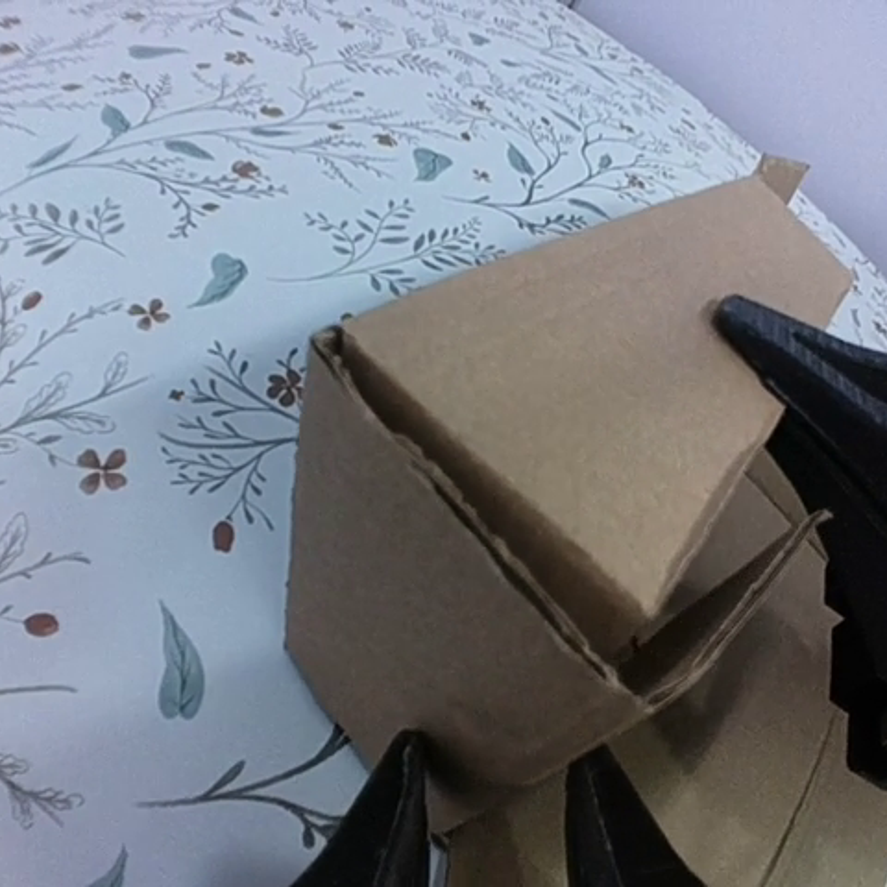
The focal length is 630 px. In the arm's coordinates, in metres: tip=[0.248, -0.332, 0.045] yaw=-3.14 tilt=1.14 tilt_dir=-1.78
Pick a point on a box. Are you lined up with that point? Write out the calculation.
Box: at (529, 442)
Going straight down, the gripper lands at: (499, 760)
Gap right in the image ≈ -0.017 m (measured in the arm's xy plane; from this camera angle, the point appears right of the landing spot)
Gap up in the image ≈ 0.028 m
Image right, in the arm's axes = (cos(yaw), sin(yaw)) = (cos(-3.14), sin(-3.14)) = (-1.000, -0.002)
Image up, in the arm's axes = (-sin(yaw), cos(yaw)) = (0.002, -1.000)
Move = gap right * image right + gap up * image up = -0.017 * (-1.000, -0.002) + 0.028 * (0.002, -1.000) = (0.017, -0.028) m
New position = tip + move = (0.248, -0.332) + (0.017, -0.028) = (0.265, -0.360) m
Length of the move = sqrt(0.017^2 + (-0.028)^2) = 0.033 m
Lined up (within 0.02 m)? 0.033 >= 0.02, so no
